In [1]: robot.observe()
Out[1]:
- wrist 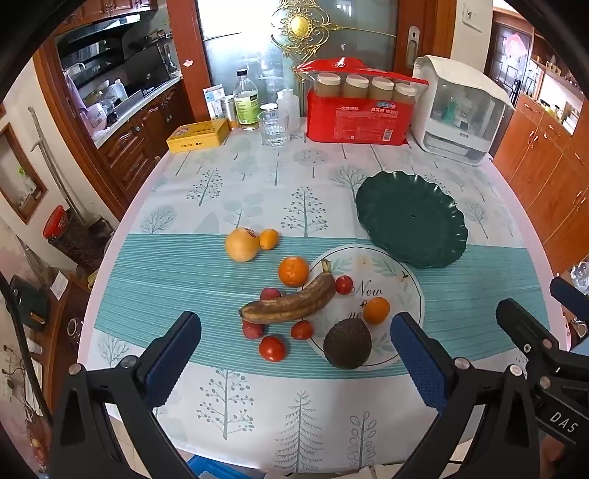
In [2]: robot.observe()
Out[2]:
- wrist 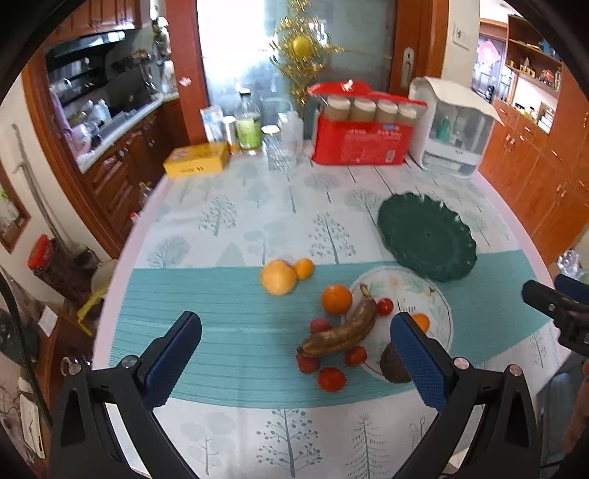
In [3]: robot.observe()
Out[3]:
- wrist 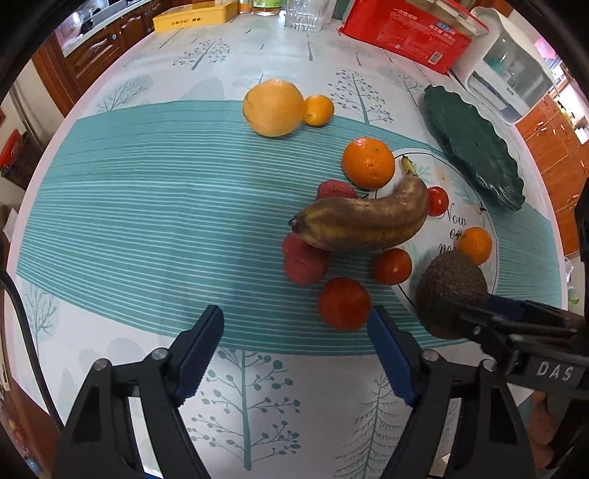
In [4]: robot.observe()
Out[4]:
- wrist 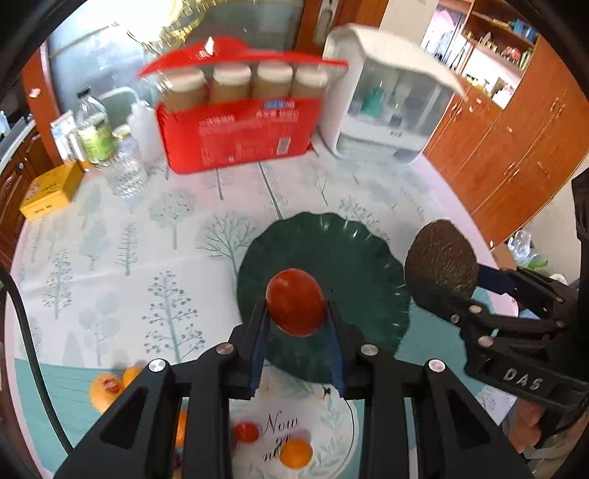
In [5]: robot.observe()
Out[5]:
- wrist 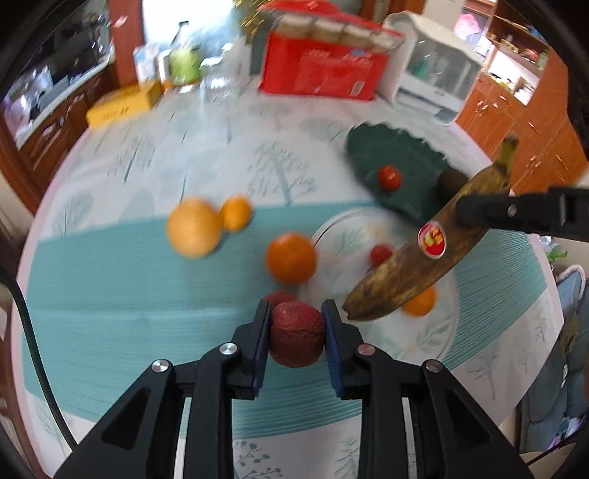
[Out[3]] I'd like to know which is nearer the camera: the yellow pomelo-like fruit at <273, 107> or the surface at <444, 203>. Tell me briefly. The yellow pomelo-like fruit at <273, 107> is nearer the lens.
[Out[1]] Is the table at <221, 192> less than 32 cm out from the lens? no
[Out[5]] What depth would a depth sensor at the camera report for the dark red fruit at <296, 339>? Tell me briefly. Its depth is about 9.6 cm.
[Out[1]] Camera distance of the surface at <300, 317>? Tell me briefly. Estimated at 28.9 cm.
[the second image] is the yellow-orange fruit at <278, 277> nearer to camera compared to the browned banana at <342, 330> no
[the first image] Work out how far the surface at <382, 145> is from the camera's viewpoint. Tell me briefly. That's 55.9 cm.
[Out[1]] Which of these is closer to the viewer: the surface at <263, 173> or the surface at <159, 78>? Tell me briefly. It looks like the surface at <263, 173> is nearer.
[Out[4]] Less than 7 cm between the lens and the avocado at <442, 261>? no
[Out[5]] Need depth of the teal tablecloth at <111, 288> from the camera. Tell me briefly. I'd estimate 17.8 cm.
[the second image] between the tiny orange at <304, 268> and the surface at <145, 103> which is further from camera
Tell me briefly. I think the surface at <145, 103>.
